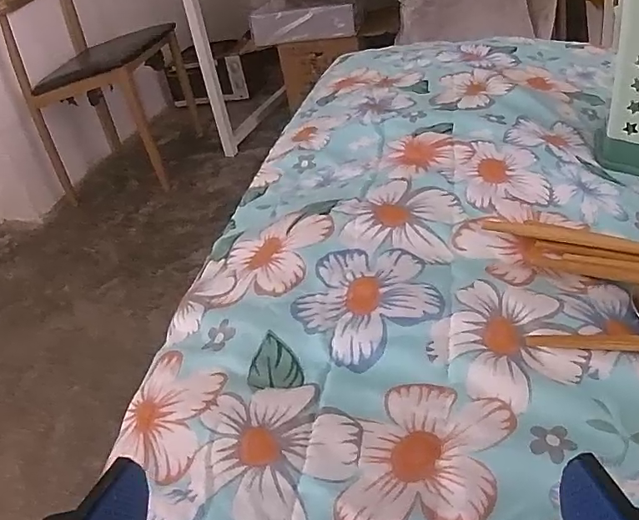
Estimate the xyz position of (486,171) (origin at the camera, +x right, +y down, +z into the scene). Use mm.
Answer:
(96, -53, 284)

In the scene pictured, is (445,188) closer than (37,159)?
Yes

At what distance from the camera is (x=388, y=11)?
4.708 feet

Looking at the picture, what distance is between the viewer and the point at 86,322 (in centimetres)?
105.2

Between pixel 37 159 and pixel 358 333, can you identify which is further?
pixel 37 159

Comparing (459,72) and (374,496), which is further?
(459,72)

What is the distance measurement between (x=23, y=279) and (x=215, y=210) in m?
0.572

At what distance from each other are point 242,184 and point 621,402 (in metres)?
1.282

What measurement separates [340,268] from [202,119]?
1698mm

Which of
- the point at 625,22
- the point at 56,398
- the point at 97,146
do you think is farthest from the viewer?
the point at 97,146

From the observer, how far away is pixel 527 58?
42.3 centimetres

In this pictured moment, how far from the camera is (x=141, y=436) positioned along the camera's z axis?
0.202m

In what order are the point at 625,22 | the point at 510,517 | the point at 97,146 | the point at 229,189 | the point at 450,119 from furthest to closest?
the point at 97,146, the point at 229,189, the point at 450,119, the point at 625,22, the point at 510,517

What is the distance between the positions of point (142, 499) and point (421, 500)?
9.9 cm

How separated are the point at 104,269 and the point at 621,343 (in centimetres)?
120.0

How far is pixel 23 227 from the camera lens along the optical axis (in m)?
1.473

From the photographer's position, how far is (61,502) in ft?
2.360

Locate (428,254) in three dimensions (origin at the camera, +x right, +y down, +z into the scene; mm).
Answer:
(54, -3, 250)

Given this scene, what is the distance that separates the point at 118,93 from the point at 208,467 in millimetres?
1849

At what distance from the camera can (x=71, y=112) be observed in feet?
5.044

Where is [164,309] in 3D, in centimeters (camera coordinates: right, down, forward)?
(-32.5, 9.8, 104.1)

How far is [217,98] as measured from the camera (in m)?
1.413

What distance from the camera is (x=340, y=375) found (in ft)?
0.673
